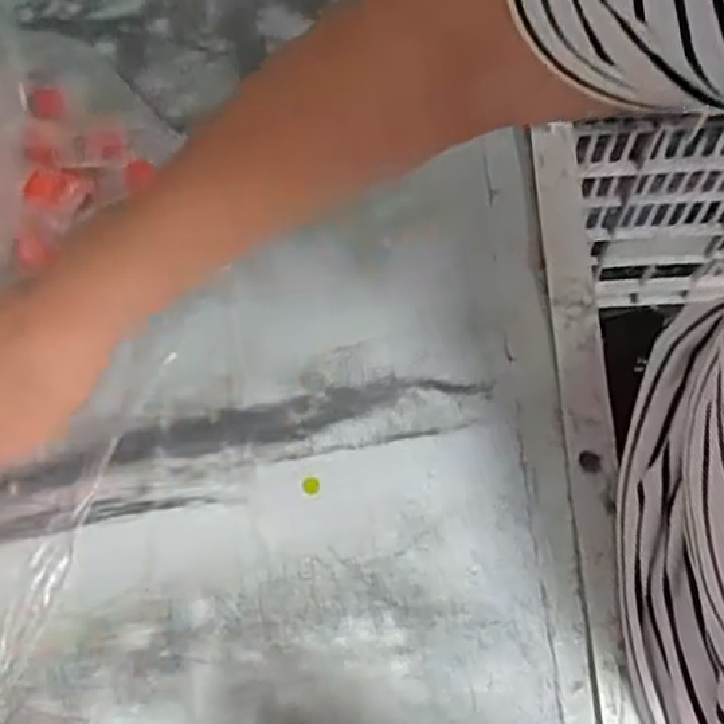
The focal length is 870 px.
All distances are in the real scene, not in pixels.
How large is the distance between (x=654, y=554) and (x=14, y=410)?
0.953 feet

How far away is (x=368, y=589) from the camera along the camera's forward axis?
0.404m

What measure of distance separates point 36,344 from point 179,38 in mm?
252

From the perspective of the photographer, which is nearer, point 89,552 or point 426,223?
point 89,552

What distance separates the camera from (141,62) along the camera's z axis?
0.537 metres

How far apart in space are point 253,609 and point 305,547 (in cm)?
3.8

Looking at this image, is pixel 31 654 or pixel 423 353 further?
pixel 423 353

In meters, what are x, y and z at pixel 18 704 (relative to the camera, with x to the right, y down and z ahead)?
(-0.156, 0.156, 0.385)

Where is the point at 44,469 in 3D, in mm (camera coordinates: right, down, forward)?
(-158, 55, 434)

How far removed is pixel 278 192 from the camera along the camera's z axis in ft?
1.231

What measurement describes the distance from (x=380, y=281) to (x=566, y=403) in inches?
4.69

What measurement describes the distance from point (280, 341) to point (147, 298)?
8.8cm

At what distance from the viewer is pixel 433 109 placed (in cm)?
36.6

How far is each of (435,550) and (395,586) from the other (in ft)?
0.086

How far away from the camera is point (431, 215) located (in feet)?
1.610

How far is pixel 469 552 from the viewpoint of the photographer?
1.345ft

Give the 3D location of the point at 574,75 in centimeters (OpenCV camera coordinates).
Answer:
(7.8, -10.4, 32.6)

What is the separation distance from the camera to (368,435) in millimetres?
434

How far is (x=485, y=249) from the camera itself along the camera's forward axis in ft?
1.587

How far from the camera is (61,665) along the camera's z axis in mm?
393
